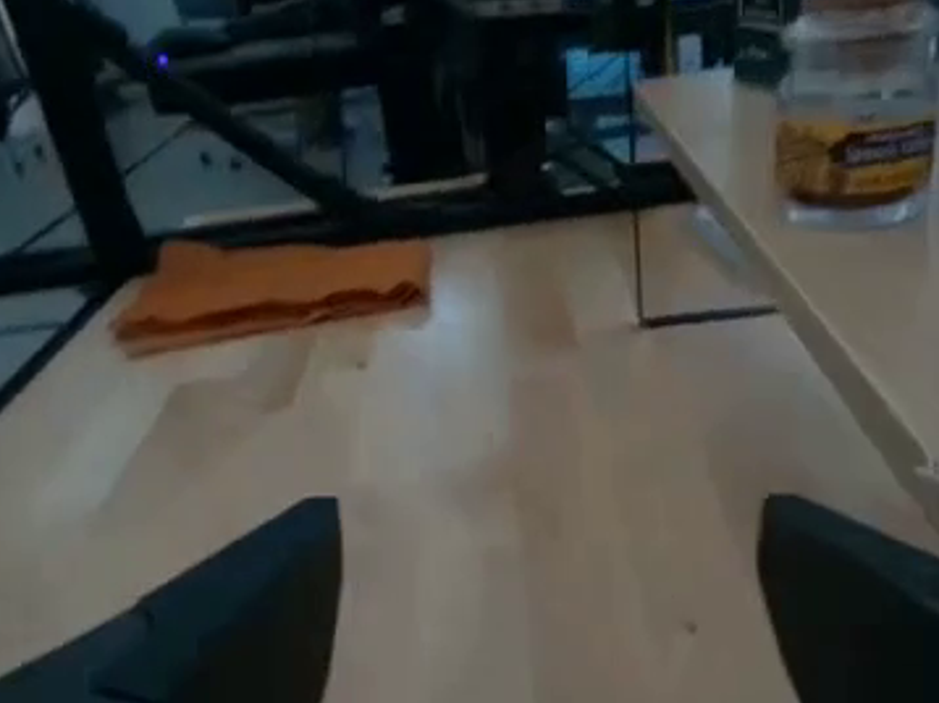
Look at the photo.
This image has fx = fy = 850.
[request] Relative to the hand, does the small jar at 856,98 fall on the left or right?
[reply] right
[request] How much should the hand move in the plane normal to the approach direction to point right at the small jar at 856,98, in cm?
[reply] right 8.9; up 4.9
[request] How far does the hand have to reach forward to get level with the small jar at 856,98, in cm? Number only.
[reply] 13.6
